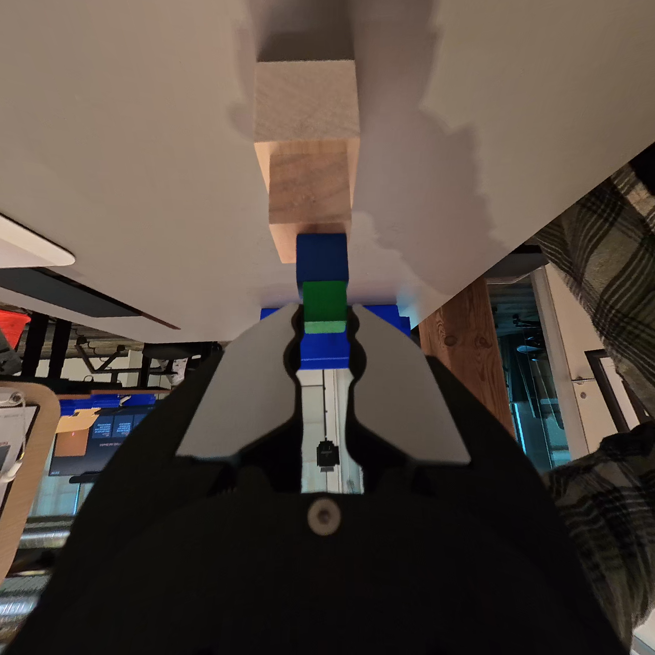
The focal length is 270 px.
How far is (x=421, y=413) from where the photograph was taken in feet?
0.243

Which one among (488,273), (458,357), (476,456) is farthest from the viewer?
(458,357)

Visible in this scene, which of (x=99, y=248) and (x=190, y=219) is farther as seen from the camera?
(x=99, y=248)

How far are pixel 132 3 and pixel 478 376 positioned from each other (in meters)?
0.906

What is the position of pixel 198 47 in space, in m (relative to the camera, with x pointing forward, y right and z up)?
(0.133, -0.063, 0.136)

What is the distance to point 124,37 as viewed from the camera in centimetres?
12.8

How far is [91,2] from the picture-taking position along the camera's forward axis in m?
0.116

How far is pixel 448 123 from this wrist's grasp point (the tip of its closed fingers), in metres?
0.147

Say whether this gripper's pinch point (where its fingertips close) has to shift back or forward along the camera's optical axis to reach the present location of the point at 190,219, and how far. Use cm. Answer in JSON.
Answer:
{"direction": "forward", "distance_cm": 11.6}

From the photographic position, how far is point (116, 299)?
0.449 m

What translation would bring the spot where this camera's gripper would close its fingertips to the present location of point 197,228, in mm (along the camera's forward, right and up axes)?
(131, -129, 89)

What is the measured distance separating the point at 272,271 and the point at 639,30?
1.112 ft

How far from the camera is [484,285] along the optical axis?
0.861m

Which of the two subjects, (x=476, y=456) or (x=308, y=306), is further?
(x=308, y=306)

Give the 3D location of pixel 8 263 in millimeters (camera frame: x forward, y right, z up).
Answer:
(318, -369, 74)

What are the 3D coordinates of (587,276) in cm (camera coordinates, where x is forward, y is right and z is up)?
(31.9, 30.2, 5.9)

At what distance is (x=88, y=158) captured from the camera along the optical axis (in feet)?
0.626

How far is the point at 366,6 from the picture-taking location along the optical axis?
0.121 meters

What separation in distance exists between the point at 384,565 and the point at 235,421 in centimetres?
4.4

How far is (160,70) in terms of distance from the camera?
14.2cm

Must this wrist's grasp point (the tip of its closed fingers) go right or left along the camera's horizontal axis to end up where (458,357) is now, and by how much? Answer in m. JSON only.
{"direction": "right", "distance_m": 0.388}

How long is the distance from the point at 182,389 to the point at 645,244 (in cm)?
43.0

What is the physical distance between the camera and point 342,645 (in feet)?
0.120

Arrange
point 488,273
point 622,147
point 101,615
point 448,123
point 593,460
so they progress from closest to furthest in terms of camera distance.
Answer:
point 101,615, point 448,123, point 622,147, point 593,460, point 488,273

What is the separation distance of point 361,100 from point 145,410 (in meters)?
4.528

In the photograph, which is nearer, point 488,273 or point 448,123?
point 448,123

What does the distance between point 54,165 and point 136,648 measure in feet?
0.920
